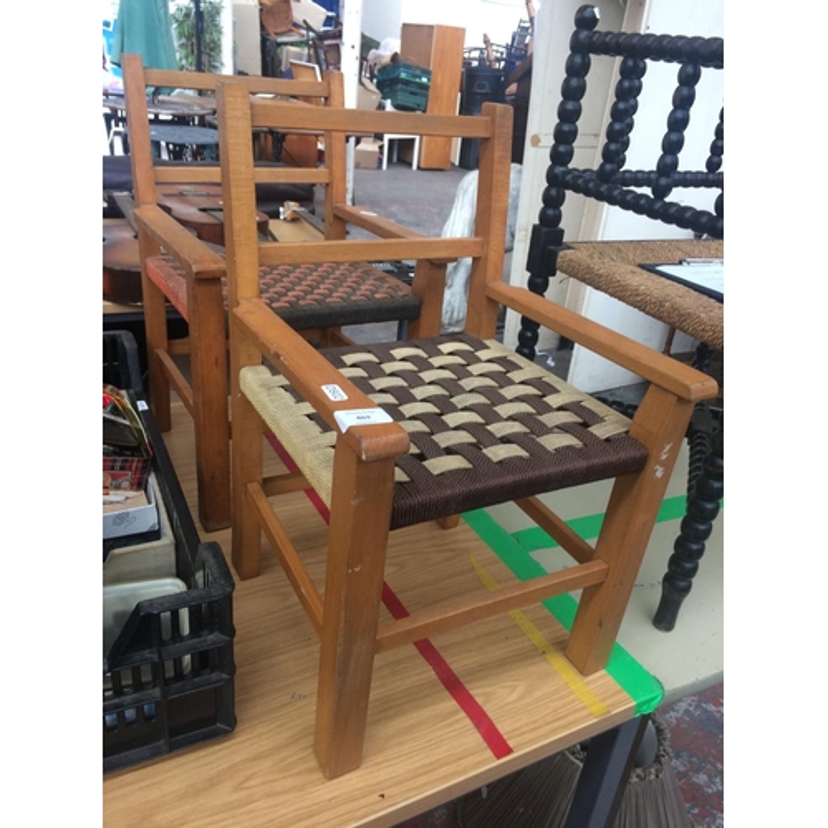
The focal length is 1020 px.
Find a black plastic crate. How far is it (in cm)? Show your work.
Location: (169, 630)
Edges: (129, 335), (169, 752)
Size in pixels = sqrt((169 - 129)^2 + (752 - 335)^2) = 419 px
Actual size ≈ 36.5 cm
Depth = focal length * actual size / size in pixels = 1020 * 36.5 / 419 = 88.9 cm
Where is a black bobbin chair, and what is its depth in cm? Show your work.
Location: (626, 259)
Edges: (596, 10), (671, 626)
Size in pixels = sqrt((671 - 596)^2 + (626 - 10)^2) = 621 px
Actual size ≈ 71.7 cm
Depth = focal length * actual size / size in pixels = 1020 * 71.7 / 621 = 117.8 cm
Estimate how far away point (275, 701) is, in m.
0.984
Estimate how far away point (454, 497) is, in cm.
84.8
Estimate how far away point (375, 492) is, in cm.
79.8
